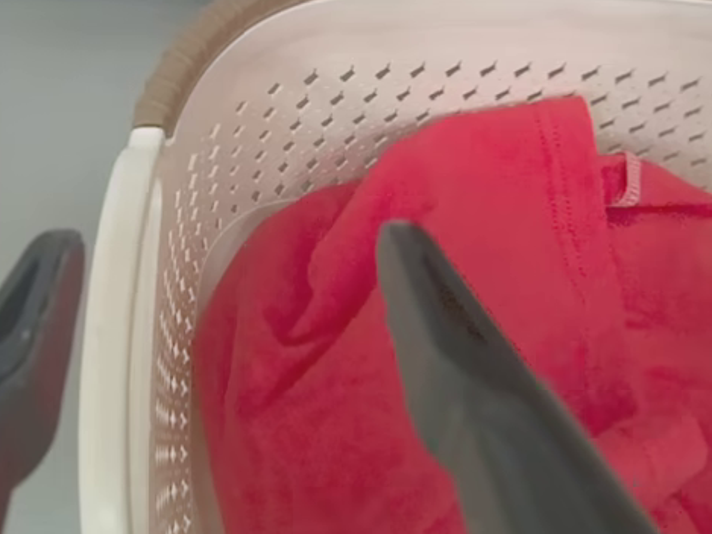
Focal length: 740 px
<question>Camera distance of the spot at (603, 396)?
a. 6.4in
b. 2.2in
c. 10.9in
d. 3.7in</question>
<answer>c.</answer>
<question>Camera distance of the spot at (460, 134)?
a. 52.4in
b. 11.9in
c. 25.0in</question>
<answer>b.</answer>
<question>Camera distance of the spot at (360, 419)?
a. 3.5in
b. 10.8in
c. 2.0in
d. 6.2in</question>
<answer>b.</answer>
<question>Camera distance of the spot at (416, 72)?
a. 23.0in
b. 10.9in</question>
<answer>b.</answer>
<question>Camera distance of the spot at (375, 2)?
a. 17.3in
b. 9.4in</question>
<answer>b.</answer>
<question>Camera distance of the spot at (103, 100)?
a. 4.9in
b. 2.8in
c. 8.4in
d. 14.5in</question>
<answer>d.</answer>
